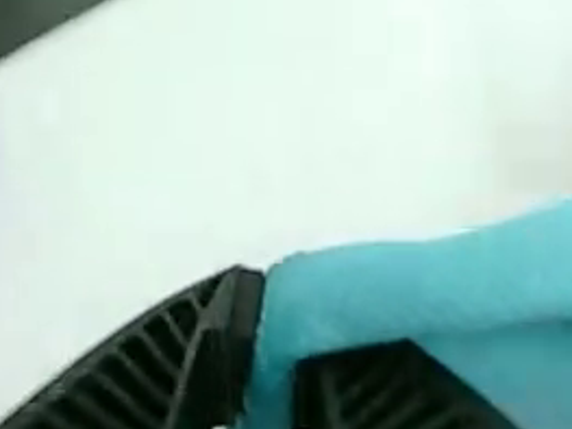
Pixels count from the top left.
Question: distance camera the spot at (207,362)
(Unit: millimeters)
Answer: 119 mm

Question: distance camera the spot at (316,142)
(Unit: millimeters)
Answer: 474 mm

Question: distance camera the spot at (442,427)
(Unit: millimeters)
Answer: 103 mm

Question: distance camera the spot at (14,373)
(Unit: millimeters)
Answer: 526 mm

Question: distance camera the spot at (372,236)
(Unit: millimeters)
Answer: 437 mm

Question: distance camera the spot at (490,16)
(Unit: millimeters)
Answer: 448 mm

